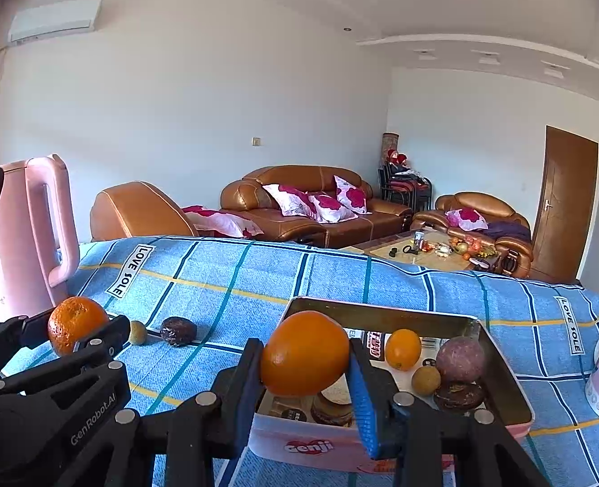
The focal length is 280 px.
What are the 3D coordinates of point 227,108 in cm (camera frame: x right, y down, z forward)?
(-66.9, -129.0, 232.7)

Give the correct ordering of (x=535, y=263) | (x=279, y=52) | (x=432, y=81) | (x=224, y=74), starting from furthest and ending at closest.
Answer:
1. (x=432, y=81)
2. (x=535, y=263)
3. (x=279, y=52)
4. (x=224, y=74)

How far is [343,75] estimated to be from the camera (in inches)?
127.33

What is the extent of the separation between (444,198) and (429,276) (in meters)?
3.680

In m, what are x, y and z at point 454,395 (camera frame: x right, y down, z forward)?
(0.119, 0.112, 0.163)

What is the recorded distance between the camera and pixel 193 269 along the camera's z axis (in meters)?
0.334

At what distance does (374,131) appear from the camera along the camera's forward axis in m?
3.943

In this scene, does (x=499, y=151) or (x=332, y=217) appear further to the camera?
(x=499, y=151)

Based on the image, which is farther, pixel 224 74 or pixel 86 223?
pixel 224 74

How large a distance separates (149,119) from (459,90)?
410.1 centimetres

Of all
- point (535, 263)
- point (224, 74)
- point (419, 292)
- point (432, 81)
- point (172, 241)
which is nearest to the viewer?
point (419, 292)

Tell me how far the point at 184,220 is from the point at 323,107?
9.002ft

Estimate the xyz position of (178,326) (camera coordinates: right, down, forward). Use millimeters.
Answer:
(-120, 79, 244)

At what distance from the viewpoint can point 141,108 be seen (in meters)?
1.777

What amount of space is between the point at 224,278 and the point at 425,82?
4.698 m

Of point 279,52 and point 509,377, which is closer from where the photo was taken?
point 509,377

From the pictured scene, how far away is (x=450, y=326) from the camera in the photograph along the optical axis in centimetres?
24.7

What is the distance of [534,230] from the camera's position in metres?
2.842

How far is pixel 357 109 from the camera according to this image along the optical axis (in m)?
3.588

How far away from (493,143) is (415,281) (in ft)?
13.531

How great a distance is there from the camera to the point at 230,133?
7.957 feet

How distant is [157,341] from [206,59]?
262.0cm

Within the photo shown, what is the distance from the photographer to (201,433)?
0.182 ft
